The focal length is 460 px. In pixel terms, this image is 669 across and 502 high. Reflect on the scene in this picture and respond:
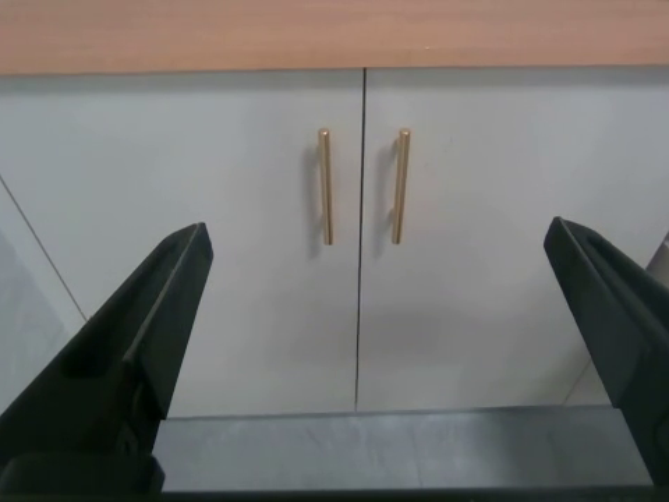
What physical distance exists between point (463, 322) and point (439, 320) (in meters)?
0.039

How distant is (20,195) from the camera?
48.3cm

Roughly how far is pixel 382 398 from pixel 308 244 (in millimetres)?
440

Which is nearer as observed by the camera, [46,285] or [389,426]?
[46,285]

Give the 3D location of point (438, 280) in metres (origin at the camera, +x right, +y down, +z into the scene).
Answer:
(0.142, 0.041, 0.619)

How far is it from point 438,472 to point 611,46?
74.3cm

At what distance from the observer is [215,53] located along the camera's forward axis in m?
0.406

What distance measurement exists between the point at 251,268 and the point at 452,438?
0.562m

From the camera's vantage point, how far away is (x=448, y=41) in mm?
424

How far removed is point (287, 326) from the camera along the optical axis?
693 mm

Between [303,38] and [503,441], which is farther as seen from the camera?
[503,441]

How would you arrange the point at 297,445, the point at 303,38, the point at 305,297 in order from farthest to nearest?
the point at 297,445, the point at 305,297, the point at 303,38

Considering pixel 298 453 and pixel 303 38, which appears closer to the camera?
pixel 303 38

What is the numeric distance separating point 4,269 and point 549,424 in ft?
3.072

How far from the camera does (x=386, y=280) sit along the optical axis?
61.8 cm

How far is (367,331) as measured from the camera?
70.4 centimetres

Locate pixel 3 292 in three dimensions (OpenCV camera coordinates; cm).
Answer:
(-34.5, 4.3, 48.1)

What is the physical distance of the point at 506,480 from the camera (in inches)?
32.41

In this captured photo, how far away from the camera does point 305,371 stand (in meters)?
0.788

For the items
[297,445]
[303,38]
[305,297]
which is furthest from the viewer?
[297,445]

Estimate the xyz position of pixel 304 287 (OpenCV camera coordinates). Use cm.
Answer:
(-4.0, 5.1, 62.4)

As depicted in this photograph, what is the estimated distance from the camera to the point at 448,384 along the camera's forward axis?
82.7 centimetres

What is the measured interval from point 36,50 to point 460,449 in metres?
0.884
